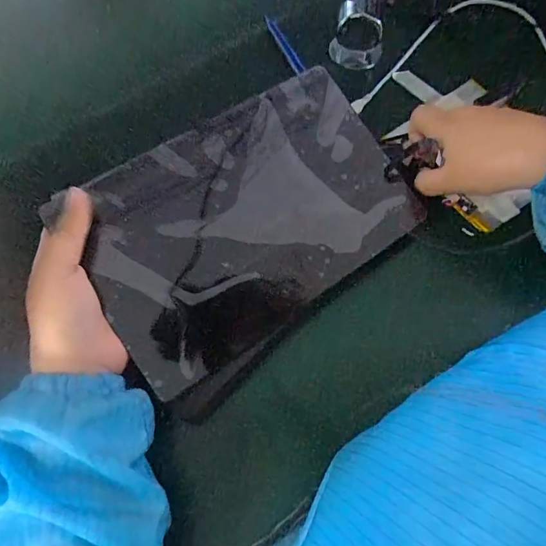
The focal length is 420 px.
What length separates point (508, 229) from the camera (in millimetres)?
345

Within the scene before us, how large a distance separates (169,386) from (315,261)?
13.3cm

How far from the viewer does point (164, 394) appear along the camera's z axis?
0.878ft

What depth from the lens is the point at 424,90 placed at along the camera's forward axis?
416mm

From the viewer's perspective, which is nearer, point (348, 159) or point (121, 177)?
point (121, 177)

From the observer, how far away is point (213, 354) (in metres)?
0.285

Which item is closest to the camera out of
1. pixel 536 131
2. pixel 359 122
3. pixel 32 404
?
pixel 32 404

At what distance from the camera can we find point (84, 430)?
22.0 cm

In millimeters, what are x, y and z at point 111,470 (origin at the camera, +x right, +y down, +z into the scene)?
(-85, 104, 220)

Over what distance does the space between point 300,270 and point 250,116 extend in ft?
0.396

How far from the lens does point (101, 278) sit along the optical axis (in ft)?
0.892

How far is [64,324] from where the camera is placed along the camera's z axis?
0.233 m

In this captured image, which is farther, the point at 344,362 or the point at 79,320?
the point at 344,362

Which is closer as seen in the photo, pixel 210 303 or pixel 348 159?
pixel 210 303

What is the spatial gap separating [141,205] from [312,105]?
15.4 centimetres

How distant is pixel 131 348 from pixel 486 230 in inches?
11.49

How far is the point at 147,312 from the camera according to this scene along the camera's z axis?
275 mm

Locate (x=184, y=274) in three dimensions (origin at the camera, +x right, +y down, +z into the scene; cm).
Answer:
(-6.1, 0.1, 28.8)

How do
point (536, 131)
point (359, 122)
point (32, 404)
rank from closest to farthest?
point (32, 404)
point (536, 131)
point (359, 122)

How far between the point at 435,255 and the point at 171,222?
0.694 ft

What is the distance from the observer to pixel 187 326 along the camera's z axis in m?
0.283

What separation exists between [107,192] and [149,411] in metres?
0.145

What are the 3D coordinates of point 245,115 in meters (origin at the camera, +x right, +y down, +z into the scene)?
(-0.020, -0.116, 0.309)
